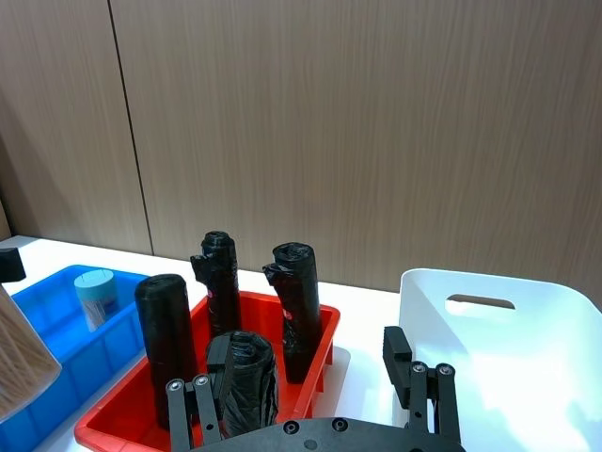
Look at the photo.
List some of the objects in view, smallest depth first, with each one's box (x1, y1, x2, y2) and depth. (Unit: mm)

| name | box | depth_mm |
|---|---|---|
| black garbage bag roll | [222, 331, 278, 437] | 243 |
| black garbage bag roll | [135, 274, 198, 429] | 323 |
| red plastic bin | [74, 292, 340, 452] | 341 |
| black garbage bag roll | [263, 243, 322, 383] | 385 |
| blue plastic bin | [0, 266, 146, 452] | 404 |
| black garbage bag roll | [190, 231, 241, 337] | 432 |
| white plastic bin | [400, 269, 602, 452] | 446 |
| container with blue lid | [73, 269, 119, 331] | 489 |

